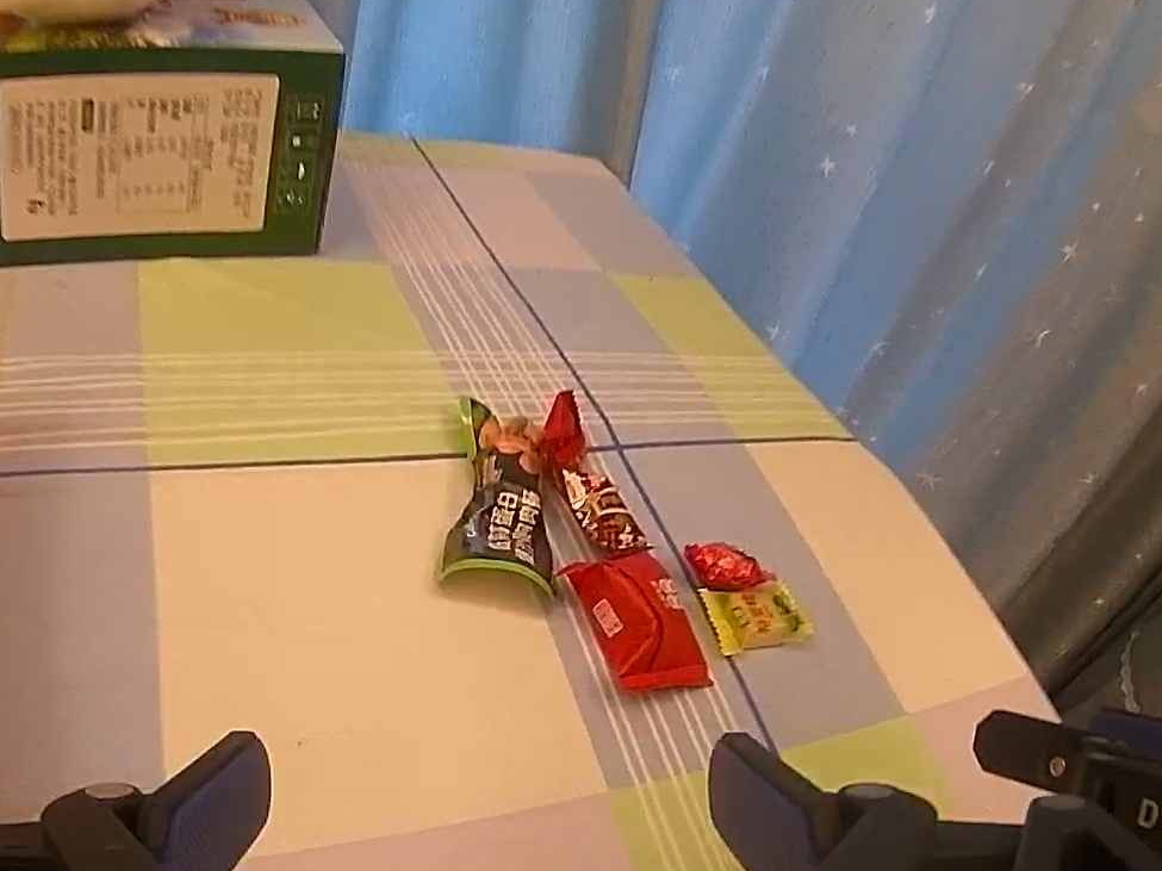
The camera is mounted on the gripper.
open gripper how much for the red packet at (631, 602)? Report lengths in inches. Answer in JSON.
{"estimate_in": 1.4}
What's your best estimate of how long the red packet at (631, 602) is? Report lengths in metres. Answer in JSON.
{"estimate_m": 0.055}
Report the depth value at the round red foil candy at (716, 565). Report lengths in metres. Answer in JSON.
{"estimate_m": 0.366}
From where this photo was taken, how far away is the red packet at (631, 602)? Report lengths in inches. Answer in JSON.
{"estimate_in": 13.1}
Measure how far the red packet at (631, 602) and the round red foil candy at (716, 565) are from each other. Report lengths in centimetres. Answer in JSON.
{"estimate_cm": 5.5}
